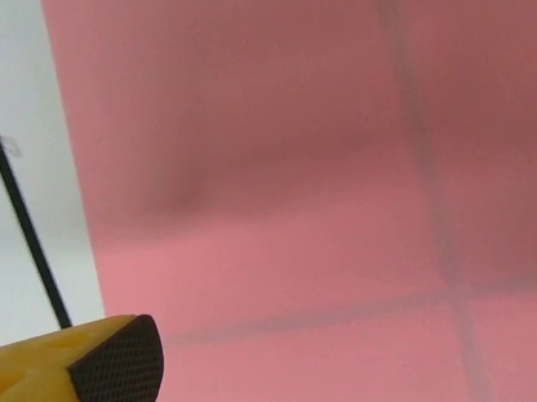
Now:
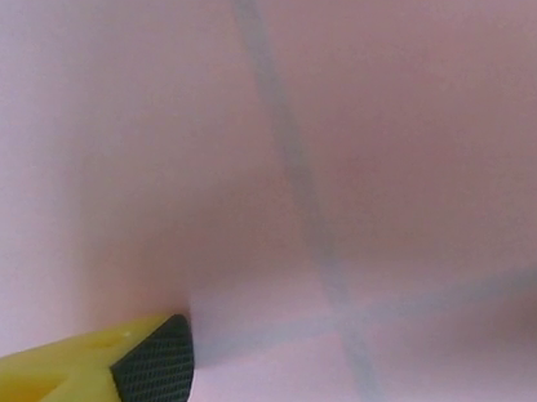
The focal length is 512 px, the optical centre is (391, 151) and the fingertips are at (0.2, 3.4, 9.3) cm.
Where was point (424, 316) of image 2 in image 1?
[521, 295]
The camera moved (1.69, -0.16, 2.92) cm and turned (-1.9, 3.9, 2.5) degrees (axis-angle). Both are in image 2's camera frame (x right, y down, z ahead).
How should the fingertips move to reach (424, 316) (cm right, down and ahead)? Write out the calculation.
Match in image 1: (521, 295)
Lens distortion: small
Without the rotation = (521, 295) rotated by (1.9, -3.9, -2.5) degrees = (489, 270)
Disparity in x = 489 - 424 = 65 px
Pixels from centre = 489 - 391 = 98 px
Depth = (focal length * move right - pixels from centre * move ahead) / disparity = (512 * 1.69 - 98 * 2.92) / 65 = (865.28 - 286.16) / 65 = 579.12 / 65 = 8.9 cm
Right of the camera = (x - centre x) * depth / focal length = (424 - 391) * 8.9 / 512 = 0.6 cm
Down from the camera = (y - centre y) * depth / focal length = (316 - 151) * 8.9 / 512 = 2.9 cm
Offset = (right, down, depth) - fingertips = (0.6, 2.9, 8.9) - (0.2, 3.4, 9.3) = (0.4, -0.5, -0.4) cm
Would closing now pinch that exact spot? yes
